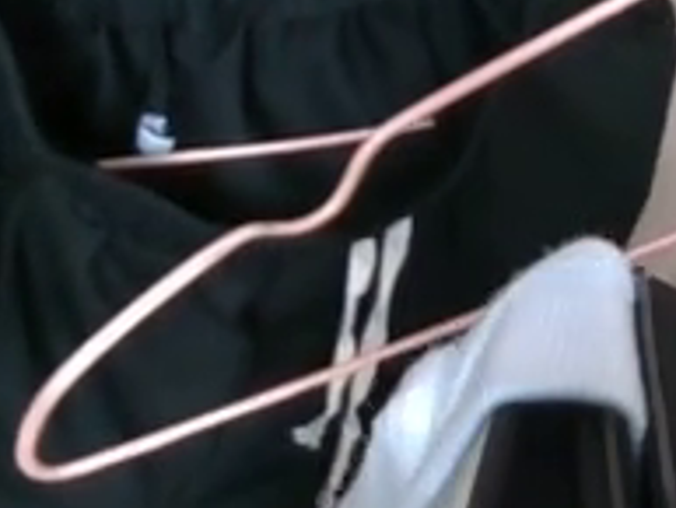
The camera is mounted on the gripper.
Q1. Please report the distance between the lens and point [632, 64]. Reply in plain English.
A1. From the viewpoint of this photo, point [632, 64] is 52.3 cm away.

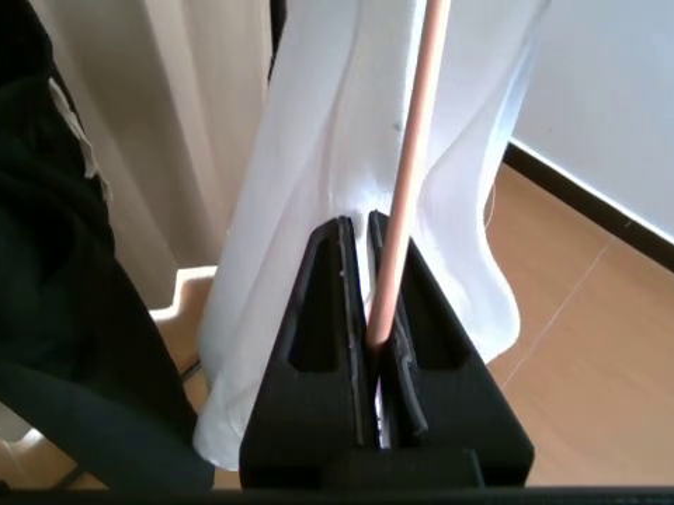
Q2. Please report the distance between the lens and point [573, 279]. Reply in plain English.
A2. From the viewpoint of this photo, point [573, 279] is 141.3 cm away.

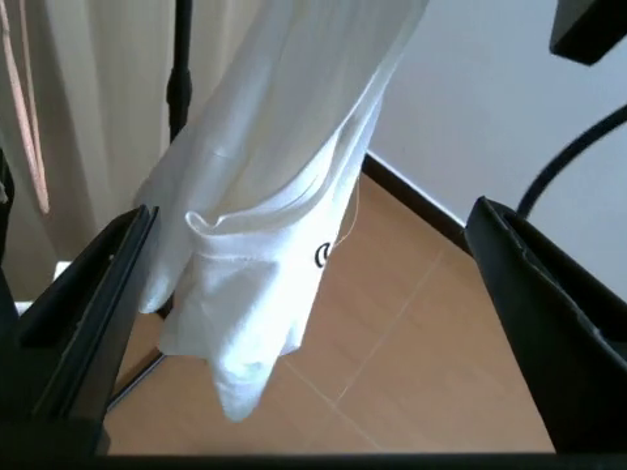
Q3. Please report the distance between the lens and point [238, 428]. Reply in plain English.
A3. From the viewpoint of this photo, point [238, 428] is 108.9 cm away.

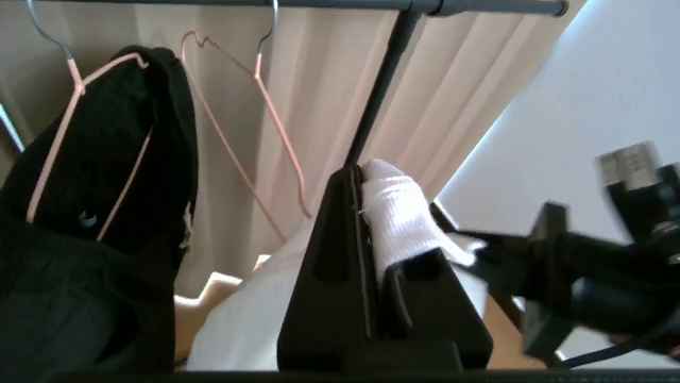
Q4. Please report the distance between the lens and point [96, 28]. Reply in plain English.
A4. From the viewpoint of this photo, point [96, 28] is 47.1 cm away.

